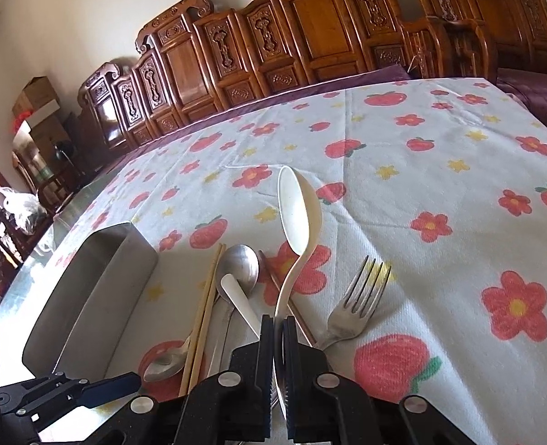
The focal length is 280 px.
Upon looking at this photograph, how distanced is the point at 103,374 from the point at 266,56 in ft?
4.207

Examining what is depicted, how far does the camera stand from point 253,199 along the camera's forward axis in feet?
1.078

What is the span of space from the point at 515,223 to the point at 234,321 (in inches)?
9.79

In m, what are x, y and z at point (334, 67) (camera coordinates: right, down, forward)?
(0.254, -0.669, 1.049)

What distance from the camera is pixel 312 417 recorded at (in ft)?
0.201

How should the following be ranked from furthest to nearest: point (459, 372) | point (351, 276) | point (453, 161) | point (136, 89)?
point (136, 89), point (453, 161), point (351, 276), point (459, 372)

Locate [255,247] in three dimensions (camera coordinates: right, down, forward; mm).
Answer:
(-17, 24, 263)

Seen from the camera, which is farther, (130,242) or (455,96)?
(455,96)

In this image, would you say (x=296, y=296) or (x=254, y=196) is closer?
(x=296, y=296)

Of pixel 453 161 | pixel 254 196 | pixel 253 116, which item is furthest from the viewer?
pixel 253 116

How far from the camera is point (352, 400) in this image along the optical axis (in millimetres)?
63

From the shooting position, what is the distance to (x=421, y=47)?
657 millimetres

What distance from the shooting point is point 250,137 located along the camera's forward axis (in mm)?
498

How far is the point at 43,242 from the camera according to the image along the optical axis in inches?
52.30

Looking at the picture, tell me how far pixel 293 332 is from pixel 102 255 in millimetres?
349

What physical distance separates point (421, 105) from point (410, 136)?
0.120 meters

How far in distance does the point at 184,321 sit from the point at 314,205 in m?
0.153

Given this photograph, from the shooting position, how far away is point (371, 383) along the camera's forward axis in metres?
0.135

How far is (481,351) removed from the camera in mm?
118

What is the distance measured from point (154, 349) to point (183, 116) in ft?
4.659

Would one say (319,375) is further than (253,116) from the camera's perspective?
No

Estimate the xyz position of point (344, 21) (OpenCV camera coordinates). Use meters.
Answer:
(0.287, -0.852, 0.918)

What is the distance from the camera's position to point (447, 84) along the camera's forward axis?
42.5 centimetres
